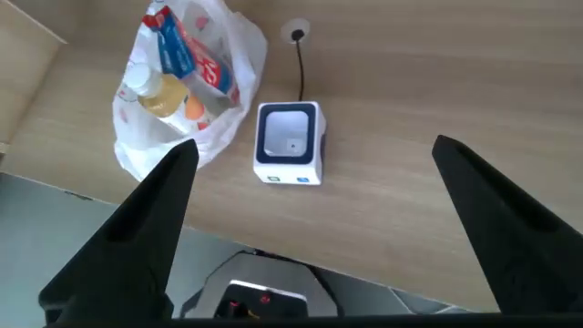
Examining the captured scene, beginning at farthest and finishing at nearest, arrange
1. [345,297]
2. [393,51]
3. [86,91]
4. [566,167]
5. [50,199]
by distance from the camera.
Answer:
[50,199]
[345,297]
[86,91]
[393,51]
[566,167]

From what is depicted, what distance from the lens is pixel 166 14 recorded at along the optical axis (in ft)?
1.52

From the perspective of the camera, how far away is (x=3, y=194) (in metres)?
1.54

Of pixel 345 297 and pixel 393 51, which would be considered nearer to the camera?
pixel 393 51

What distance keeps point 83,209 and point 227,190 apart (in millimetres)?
1291

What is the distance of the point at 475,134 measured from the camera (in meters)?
0.43

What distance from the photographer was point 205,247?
1201 mm

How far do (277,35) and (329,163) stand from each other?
281 millimetres

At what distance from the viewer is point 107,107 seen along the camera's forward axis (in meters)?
0.60

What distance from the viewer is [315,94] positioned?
20.19 inches

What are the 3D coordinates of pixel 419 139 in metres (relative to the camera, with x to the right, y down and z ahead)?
(0.194, -0.033, 0.447)

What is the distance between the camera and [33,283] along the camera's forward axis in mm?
1334

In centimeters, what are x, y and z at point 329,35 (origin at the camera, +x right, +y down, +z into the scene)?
(7.1, -23.3, 54.6)

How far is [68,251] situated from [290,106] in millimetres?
1457

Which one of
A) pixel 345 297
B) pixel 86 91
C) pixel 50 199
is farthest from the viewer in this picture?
pixel 50 199

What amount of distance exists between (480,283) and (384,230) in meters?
0.13

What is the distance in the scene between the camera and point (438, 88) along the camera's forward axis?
1.533 ft

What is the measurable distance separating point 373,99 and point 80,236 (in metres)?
1.48

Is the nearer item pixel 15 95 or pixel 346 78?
pixel 346 78

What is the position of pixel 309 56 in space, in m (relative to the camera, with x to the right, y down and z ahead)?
(0.033, -0.192, 0.541)

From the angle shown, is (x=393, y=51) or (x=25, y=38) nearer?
(x=393, y=51)

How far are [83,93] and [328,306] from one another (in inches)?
33.21

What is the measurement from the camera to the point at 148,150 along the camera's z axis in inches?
17.85
